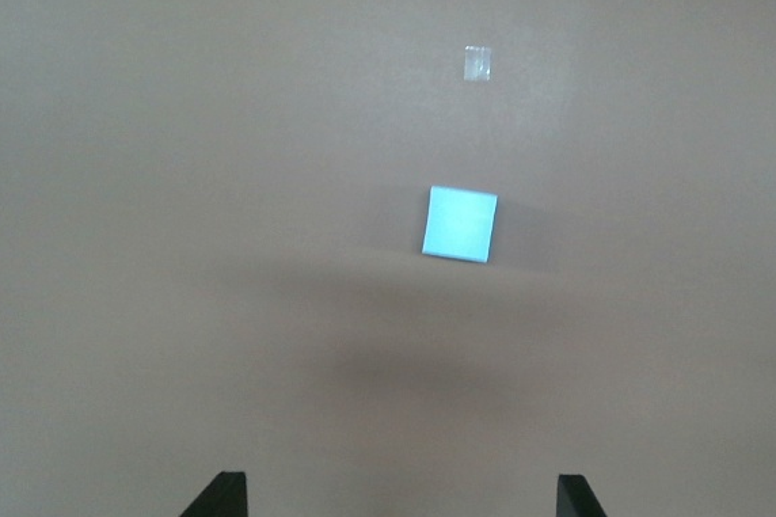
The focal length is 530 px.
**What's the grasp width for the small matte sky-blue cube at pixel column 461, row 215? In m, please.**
about 0.060 metres

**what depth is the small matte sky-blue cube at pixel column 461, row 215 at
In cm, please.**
about 48.8 centimetres

